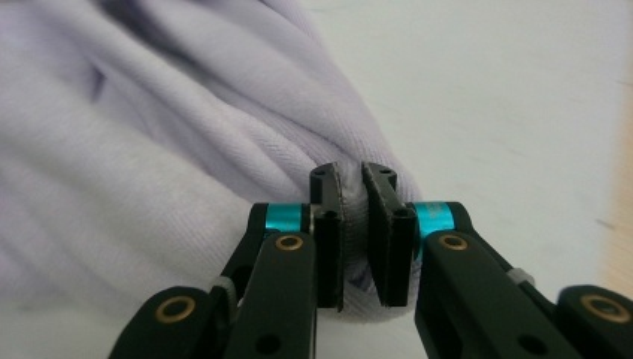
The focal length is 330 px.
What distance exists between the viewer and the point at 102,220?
0.119m

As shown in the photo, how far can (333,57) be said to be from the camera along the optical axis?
208mm

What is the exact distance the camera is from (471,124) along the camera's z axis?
7.50 inches

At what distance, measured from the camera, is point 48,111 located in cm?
14.7

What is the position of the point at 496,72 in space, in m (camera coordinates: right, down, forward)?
(0.122, -0.072, 0.218)

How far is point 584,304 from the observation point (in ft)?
0.176

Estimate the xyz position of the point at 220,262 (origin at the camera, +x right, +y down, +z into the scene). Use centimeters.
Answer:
(-3.1, 2.7, 10.6)

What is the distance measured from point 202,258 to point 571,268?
16.4cm

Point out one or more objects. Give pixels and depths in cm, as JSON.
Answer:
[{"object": "lilac fabric", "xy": [150, 150], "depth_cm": 14.1}]

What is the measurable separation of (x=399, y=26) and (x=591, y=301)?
0.221 meters

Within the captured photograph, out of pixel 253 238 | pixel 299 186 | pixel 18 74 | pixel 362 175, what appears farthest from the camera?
pixel 18 74

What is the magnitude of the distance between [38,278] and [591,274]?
0.743 ft

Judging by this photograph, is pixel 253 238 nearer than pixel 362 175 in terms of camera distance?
Yes

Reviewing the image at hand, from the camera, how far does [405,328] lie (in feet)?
0.417

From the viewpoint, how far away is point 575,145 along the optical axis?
0.191 m

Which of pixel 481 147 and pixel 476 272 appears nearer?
pixel 476 272

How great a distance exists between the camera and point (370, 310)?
0.118 metres

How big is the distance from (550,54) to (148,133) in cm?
27.2
